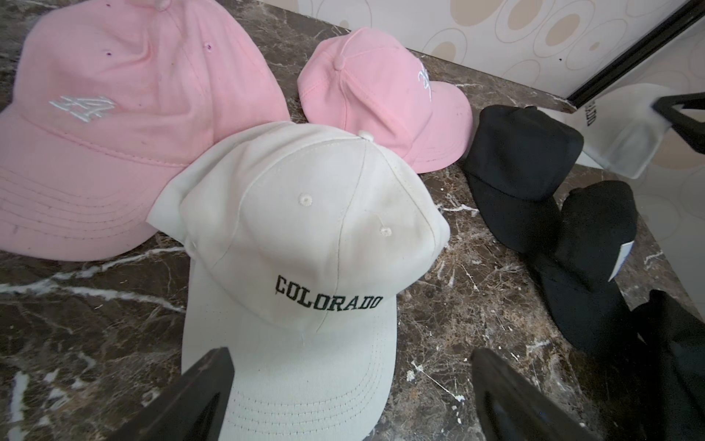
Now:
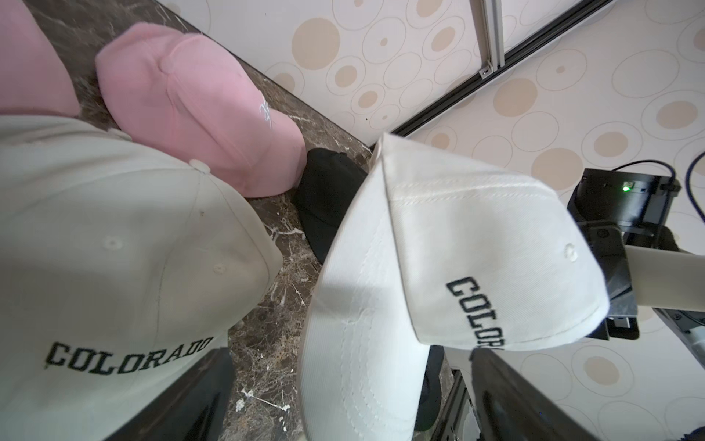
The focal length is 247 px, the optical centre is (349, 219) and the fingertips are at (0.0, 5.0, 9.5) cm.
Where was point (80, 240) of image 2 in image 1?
[286, 198]
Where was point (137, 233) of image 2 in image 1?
[322, 192]
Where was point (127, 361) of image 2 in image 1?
[319, 299]
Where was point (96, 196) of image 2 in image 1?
[295, 164]
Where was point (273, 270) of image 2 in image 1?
[438, 238]
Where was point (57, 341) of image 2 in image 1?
[279, 274]
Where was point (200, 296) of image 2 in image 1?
[369, 253]
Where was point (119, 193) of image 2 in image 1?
[309, 161]
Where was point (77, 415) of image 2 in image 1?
[292, 333]
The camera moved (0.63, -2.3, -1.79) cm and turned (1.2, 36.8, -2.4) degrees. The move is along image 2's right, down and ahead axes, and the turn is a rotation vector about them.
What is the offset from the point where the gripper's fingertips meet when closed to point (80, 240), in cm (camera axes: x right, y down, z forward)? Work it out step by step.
Same point in image 1: (286, 198)
Lens distortion: small
With the camera's turn undone = (286, 198) rotated by (-1.2, -36.8, 2.4) degrees = (45, 185)
Parallax in y = 185 - 240 = -55 px
Pixels from centre = 185 - 219 = -34 px
Depth = (focal length * move down - pixels from centre * move ahead) / parallax = (247 * (-2.3) - (-34) * (-1.79)) / (-55) = (-568.1 - 60.86) / (-55) = -628.96 / (-55) = 11.4 cm
Right of the camera = (x - centre x) * depth / focal length = (80 - 349) * 11.4 / 247 = -12.4 cm
Down from the camera = (y - centre y) * depth / focal length = (240 - 219) * 11.4 / 247 = 1.0 cm
Offset = (right, down, depth) - fingertips = (-12.4, 1.0, 11.4) - (0.0, 5.0, 9.5) = (-12.4, -4.0, 1.9) cm
Is that point where the fingertips would close? no
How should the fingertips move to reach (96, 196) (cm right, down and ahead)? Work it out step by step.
Same point in image 1: (295, 164)
Lens distortion: small
With the camera's turn undone = (295, 164) rotated by (-1.2, -36.8, 2.4) degrees = (69, 137)
Parallax in y = 137 - 196 = -59 px
Pixels from centre = 137 - 219 = -82 px
Depth = (focal length * move down - pixels from centre * move ahead) / parallax = (247 * (-2.3) - (-82) * (-1.79)) / (-59) = (-568.1 - 146.78) / (-59) = -714.88 / (-59) = 12.1 cm
Right of the camera = (x - centre x) * depth / focal length = (96 - 349) * 12.1 / 247 = -12.4 cm
Down from the camera = (y - centre y) * depth / focal length = (196 - 219) * 12.1 / 247 = -1.1 cm
Offset = (right, down, depth) - fingertips = (-12.4, -1.1, 12.1) - (0.0, 5.0, 9.5) = (-12.4, -6.1, 2.6) cm
Is that point where the fingertips would close? no
